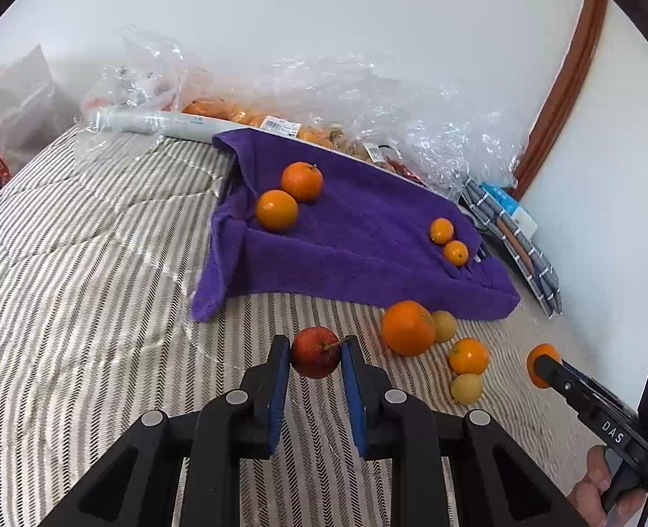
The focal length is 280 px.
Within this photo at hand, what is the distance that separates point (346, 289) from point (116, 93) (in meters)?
0.330

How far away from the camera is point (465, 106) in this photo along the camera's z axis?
0.385 m

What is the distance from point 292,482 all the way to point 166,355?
0.092m

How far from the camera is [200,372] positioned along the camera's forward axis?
129mm

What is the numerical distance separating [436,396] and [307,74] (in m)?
0.475

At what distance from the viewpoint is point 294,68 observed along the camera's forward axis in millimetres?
380

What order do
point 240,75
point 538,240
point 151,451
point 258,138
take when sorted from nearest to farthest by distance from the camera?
point 151,451
point 258,138
point 240,75
point 538,240

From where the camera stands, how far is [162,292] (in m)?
0.153

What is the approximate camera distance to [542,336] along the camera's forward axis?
0.314 metres

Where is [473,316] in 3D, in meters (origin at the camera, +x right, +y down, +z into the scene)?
(0.153, 0.053, 0.254)

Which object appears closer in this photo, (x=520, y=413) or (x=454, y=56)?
(x=520, y=413)

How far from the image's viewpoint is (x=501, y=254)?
46.6 centimetres

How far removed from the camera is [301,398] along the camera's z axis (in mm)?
141

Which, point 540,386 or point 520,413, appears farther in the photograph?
point 520,413

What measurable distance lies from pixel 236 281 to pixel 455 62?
0.598 meters

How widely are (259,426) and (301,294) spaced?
13.6 cm

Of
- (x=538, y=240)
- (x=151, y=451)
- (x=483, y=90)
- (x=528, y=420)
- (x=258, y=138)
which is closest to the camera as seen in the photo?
(x=151, y=451)

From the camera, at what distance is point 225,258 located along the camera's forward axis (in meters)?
0.148

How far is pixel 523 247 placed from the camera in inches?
15.64

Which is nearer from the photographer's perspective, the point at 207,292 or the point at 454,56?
the point at 207,292

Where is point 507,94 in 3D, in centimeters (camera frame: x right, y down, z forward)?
(44.9, -41.2, 47.7)

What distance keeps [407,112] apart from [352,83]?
10.9 centimetres

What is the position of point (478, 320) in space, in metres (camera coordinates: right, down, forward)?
(0.167, 0.060, 0.266)
